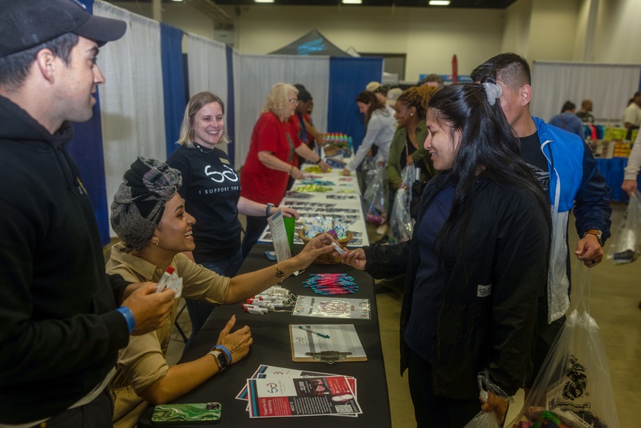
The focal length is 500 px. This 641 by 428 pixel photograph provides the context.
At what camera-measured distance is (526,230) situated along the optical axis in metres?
1.32

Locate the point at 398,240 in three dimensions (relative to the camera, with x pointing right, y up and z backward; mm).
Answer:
(598, -208, -3860)

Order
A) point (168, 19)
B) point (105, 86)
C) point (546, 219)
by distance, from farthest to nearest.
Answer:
point (168, 19) → point (105, 86) → point (546, 219)

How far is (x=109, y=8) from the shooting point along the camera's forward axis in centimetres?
436

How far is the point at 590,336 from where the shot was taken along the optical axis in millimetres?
1719

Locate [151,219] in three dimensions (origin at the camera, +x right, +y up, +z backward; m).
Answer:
(-0.52, -0.02, -1.51)

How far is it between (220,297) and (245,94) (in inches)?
376

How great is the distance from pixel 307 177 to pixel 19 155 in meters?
4.28

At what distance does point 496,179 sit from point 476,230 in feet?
0.49

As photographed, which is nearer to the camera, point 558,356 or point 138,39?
point 558,356

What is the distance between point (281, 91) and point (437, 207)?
2561 millimetres

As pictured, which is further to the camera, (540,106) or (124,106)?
(540,106)

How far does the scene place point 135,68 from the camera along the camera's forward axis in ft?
16.8

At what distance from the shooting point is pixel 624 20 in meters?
10.2

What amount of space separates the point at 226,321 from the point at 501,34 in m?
15.1

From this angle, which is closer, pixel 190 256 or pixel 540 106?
pixel 190 256

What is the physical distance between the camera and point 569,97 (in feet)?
32.5

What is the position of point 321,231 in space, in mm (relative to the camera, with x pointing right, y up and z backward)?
(5, -91, -2637)

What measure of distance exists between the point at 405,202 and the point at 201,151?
6.05 ft

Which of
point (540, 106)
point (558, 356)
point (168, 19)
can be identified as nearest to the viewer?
point (558, 356)

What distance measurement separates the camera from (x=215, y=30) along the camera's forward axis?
45.9 feet

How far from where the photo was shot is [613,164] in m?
7.57

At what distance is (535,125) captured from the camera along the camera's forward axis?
1863 millimetres
